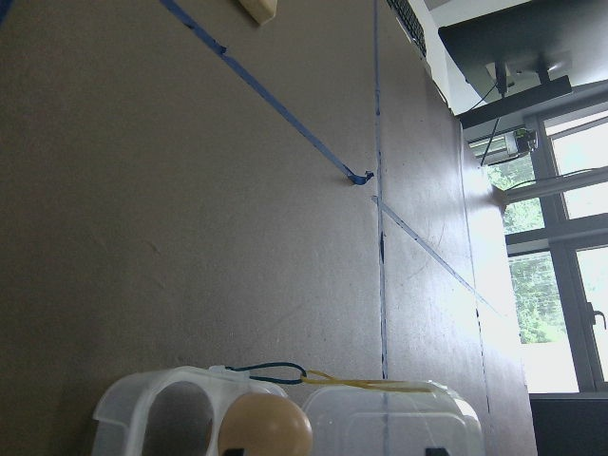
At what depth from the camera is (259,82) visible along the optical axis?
36.7 centimetres

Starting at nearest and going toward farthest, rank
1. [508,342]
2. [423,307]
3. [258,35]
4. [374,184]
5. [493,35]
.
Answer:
1. [258,35]
2. [374,184]
3. [423,307]
4. [493,35]
5. [508,342]

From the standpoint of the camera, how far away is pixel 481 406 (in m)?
0.714

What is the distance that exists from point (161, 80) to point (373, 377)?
1.053 ft

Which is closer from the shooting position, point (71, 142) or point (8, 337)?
point (8, 337)

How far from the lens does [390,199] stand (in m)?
0.564

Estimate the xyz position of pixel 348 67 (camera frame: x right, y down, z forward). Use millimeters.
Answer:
(53, -197, 536)

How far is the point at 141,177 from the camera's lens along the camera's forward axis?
0.806ft

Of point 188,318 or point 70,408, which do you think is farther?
point 188,318

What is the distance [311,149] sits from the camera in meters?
0.416

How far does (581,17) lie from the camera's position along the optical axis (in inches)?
33.11

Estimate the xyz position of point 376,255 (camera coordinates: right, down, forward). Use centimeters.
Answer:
(8.0, 2.7, 49.3)

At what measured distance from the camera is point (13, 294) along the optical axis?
0.180m

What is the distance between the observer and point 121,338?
215mm

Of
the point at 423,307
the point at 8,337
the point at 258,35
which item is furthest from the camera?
the point at 423,307

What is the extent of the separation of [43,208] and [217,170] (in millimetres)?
121

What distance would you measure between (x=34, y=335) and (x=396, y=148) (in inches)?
20.72

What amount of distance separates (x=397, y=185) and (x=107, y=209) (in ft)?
1.433

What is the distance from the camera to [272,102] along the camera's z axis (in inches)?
14.79

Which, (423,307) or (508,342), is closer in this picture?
(423,307)

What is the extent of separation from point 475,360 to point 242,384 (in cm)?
61.5

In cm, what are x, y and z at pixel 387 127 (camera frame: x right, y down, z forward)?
(11.3, -14.1, 60.6)

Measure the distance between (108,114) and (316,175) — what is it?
21.3 cm
